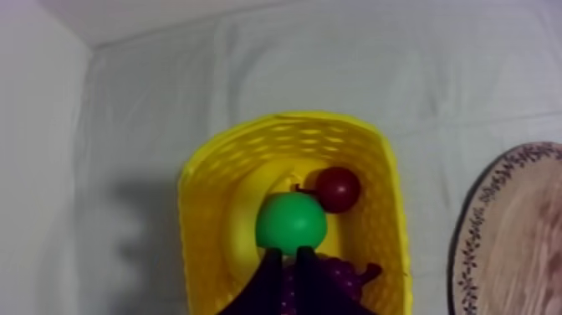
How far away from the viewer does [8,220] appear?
27.0 cm

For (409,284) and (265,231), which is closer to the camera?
(409,284)

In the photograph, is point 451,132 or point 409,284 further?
point 451,132

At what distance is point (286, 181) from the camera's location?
34.5 cm

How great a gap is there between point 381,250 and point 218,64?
31.6 cm

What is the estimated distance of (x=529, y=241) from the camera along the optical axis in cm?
31.6

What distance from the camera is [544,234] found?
12.35 inches

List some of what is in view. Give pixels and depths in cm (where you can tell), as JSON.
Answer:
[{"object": "yellow basket", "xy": [194, 251]}, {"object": "pear", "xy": [290, 223], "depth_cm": 30.7}, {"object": "banana", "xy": [247, 209], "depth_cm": 32.7}]

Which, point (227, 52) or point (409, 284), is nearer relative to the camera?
point (409, 284)

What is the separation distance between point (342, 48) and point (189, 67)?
8.40 inches

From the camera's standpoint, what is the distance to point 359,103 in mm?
392

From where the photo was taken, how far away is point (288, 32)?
428 millimetres

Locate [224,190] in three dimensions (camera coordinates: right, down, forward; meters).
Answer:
(-0.057, 0.031, 0.326)

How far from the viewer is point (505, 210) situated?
1.075 feet

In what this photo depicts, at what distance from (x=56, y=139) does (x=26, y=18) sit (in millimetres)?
183

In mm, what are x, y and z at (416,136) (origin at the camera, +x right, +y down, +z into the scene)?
(166, -30, 372)

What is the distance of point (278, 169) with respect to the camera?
34.2 cm

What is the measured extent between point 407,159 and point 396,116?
55mm
